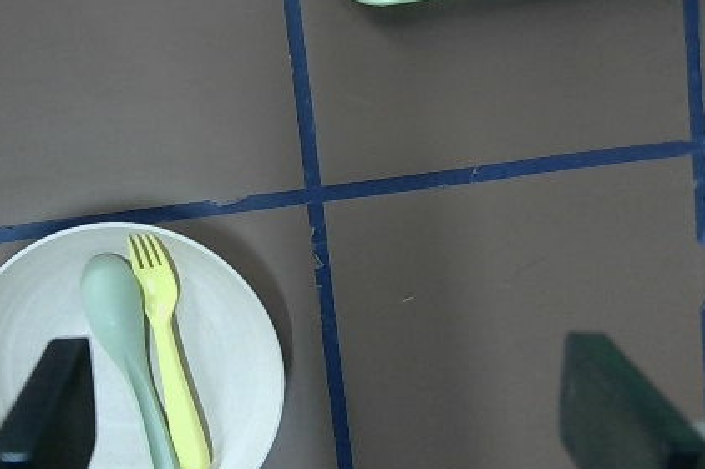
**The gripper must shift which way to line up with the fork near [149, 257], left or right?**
Left

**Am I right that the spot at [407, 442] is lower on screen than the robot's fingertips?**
Yes

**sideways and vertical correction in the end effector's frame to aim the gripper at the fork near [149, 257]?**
0.092 m left, then 0.082 m down

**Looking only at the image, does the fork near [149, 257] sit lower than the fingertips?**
No

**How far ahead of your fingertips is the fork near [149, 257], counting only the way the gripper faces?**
0.309 m

